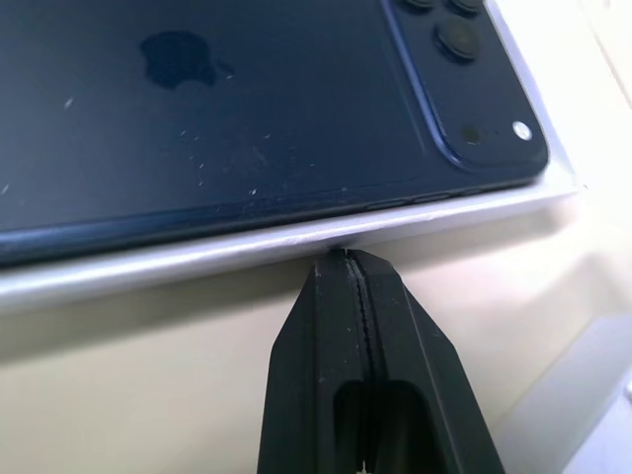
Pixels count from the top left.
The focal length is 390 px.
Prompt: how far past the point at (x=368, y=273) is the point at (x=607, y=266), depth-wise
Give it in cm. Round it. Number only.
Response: 8

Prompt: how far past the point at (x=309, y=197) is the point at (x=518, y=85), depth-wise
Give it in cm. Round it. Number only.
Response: 4

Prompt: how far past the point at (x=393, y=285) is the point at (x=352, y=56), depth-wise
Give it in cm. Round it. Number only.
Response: 3

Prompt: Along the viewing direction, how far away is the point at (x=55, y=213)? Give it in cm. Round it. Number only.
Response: 7

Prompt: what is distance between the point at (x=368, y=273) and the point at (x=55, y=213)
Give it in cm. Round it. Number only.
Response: 6

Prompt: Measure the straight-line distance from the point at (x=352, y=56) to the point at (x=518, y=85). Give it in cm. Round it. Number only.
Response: 6

